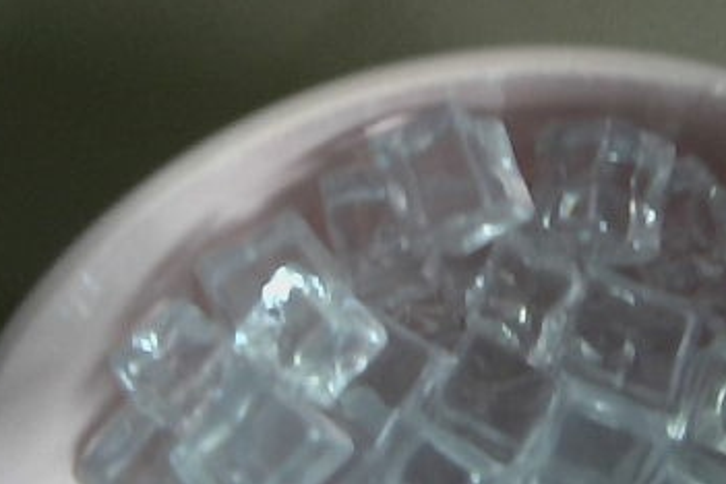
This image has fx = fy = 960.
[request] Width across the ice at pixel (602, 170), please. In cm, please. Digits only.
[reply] 2.5
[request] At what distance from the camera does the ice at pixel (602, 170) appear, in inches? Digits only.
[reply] 7.3
